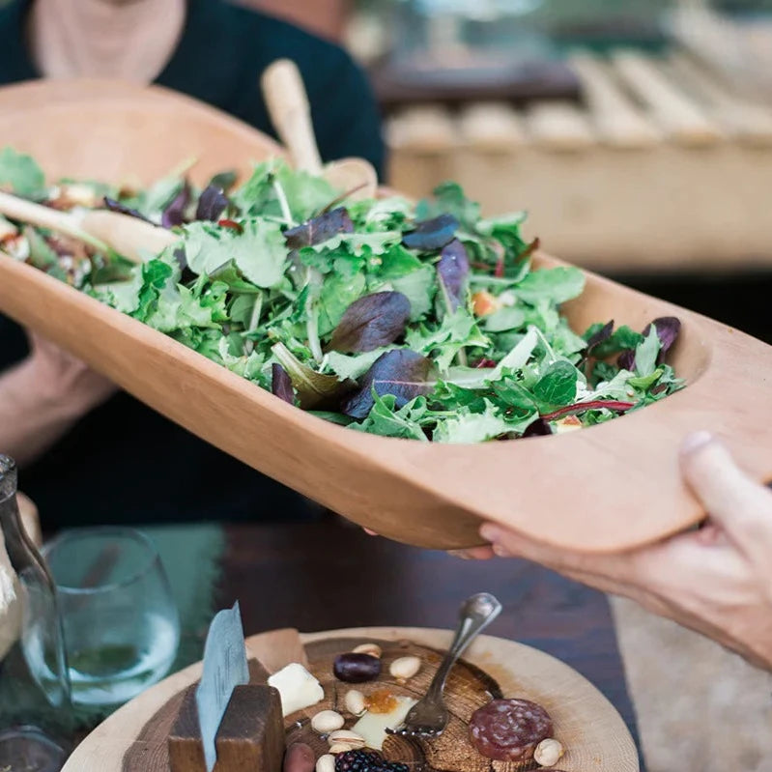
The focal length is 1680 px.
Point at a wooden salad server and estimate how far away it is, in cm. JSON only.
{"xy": [302, 132], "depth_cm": 125.3}
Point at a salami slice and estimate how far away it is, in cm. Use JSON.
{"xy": [509, 729], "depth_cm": 92.5}
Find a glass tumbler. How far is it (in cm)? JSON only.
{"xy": [113, 613], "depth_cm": 105.5}
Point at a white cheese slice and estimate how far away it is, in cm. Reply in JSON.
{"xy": [382, 723], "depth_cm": 94.7}
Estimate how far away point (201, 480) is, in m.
1.55
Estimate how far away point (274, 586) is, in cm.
117.4
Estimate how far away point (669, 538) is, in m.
0.83
